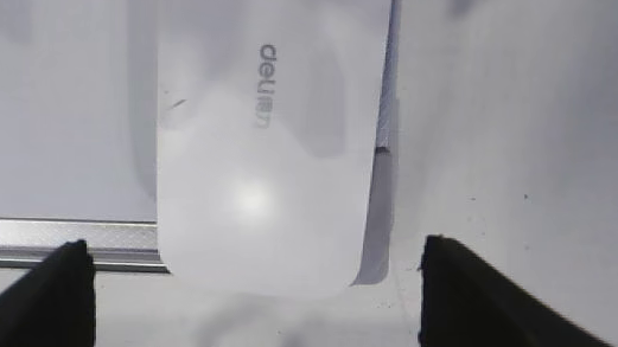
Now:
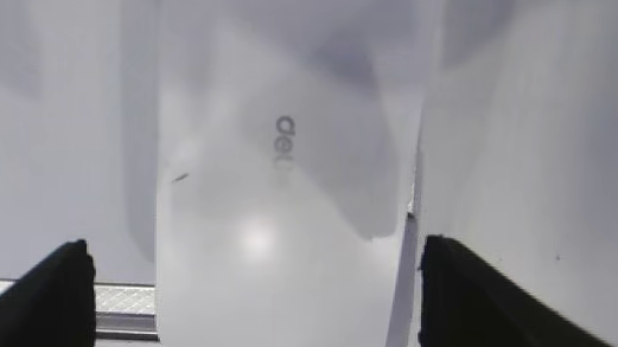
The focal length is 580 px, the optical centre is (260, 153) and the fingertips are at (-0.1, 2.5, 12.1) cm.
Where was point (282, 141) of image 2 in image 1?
[265, 67]
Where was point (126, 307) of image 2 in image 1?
[131, 243]
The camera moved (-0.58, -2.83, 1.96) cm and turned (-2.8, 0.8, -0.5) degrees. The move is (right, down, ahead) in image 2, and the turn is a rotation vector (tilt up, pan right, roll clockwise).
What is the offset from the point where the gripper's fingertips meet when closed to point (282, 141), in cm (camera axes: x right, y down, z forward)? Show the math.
Same point in image 1: (265, 67)
Lens distortion: small
Corrected for the turn = (265, 67) rotated by (2.8, -0.8, 0.5) degrees = (258, 38)
Disparity in y = 38 − 141 = -103 px
Pixels from centre = 38 − 153 = -115 px
Depth = (focal length × move down − pixels from centre × move ahead) ÷ disparity = (580 × (-2.83) − (-115) × 1.96) ÷ (-103) = (-1641.4 − (-225.4)) ÷ (-103) = -1416 ÷ (-103) = 13.7 cm
Right of the camera = (x − centre x) × depth ÷ focal length = (282 − 260) × 13.7 ÷ 580 = 0.5 cm
Down from the camera = (y − centre y) × depth ÷ focal length = (141 − 153) × 13.7 ÷ 580 = -0.3 cm
From the fingertips = (right, down, depth) − fingertips = (0.5, -0.3, 13.7) − (-0.1, 2.5, 12.1) = (0.6, -2.8, 1.6) cm
Between the fingers? no
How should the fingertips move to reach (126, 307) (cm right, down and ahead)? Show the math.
Same point in image 1: (131, 243)
Lens distortion: small
Corrected for the turn = (131, 243) rotated by (2.8, -0.8, 0.5) degrees = (123, 213)
Disparity in y = 213 − 307 = -94 px
Pixels from centre = 213 − 153 = 60 px
Depth = (focal length × move down − pixels from centre × move ahead) ÷ disparity = (580 × (-2.83) − 60 × 1.96) ÷ (-94) = (-1641.4 − 117.6) ÷ (-94) = -1759 ÷ (-94) = 18.7 cm
Right of the camera = (x − centre x) × depth ÷ focal length = (126 − 260) × 18.7 ÷ 580 = -4.3 cm
Down from the camera = (y − centre y) × depth ÷ focal length = (307 − 153) × 18.7 ÷ 580 = 5.0 cm
From the fingertips = (right, down, depth) − fingertips = (-4.3, 5.0, 18.7) − (-0.1, 2.5, 12.1) = (-4.2, 2.5, 6.6) cm
Between the fingers? no
